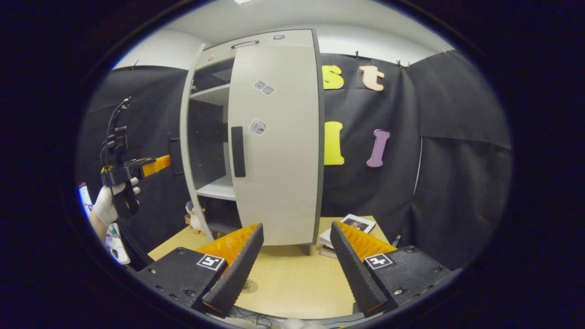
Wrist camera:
1. Pixel 395,218 is how far from the camera in inches?
36.6 inches.
2. Please tell me the depth of pixel 263,149 as seen from the camera. (in inches)
15.0 inches.
3. Distance of pixel 347,193 from the lens in inches?
38.7 inches.
4. Given 17 inches, is pixel 221,183 nearer the camera than that? Reply YES or NO.
NO.
5. please estimate depth for pixel 313,70
(in inches)
13.0 inches.
6. Which one is closer to the lens, pixel 232,93 or pixel 337,135, in this image?
Pixel 232,93.
7. Measure how far pixel 347,193 and pixel 313,70 are from each other. (in inches)
35.5 inches.
